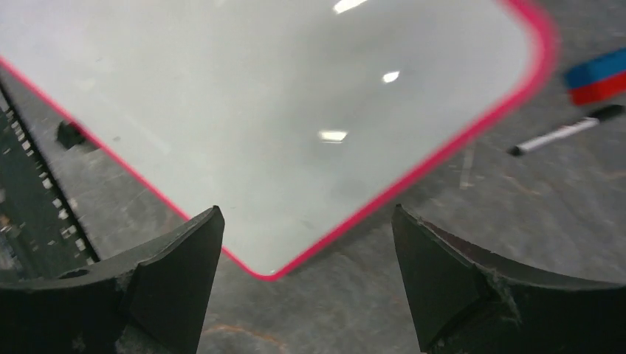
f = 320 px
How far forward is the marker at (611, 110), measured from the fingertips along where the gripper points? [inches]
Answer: 8.1
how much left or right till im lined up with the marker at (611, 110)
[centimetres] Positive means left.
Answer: -34.2
